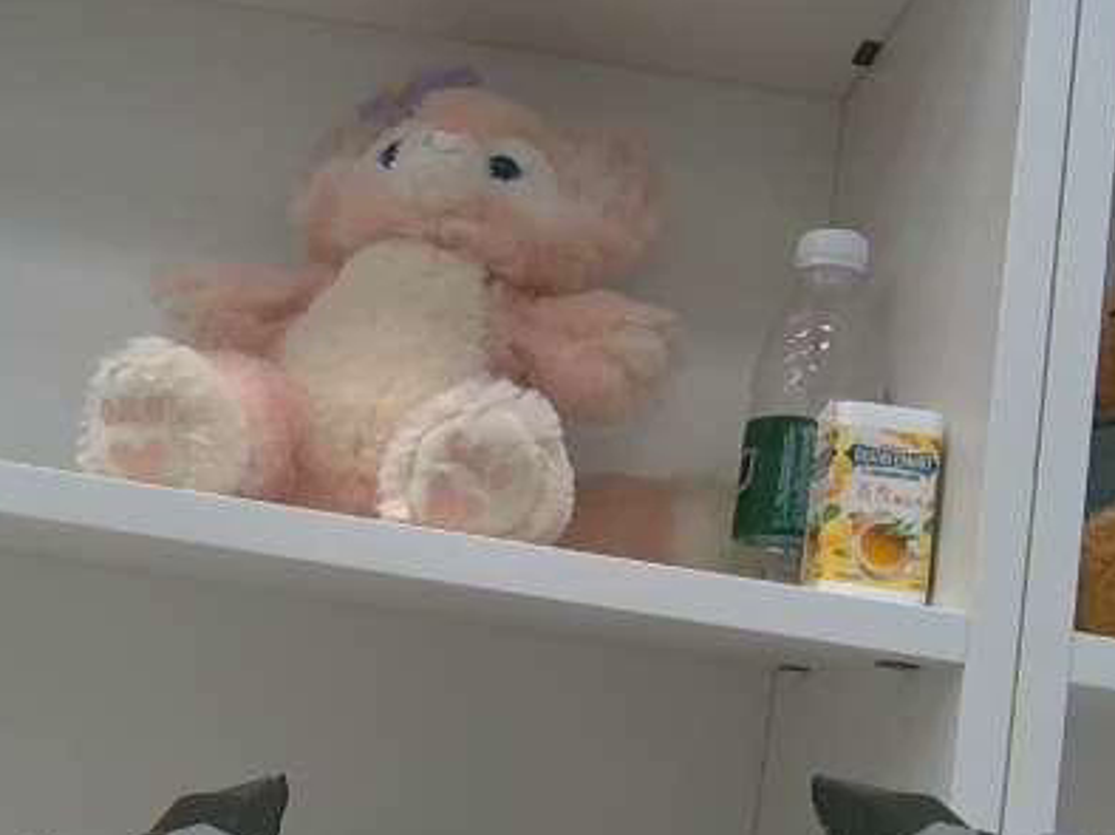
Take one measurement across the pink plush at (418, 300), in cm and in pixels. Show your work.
Actual size ≈ 22.3 cm
Edge pixels: (212, 268), (668, 339)
Size in pixels = √((668 − 212)² + (339 − 268)²) = 461 px
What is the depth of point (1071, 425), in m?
0.400
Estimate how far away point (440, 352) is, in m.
0.497
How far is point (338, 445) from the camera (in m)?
0.482
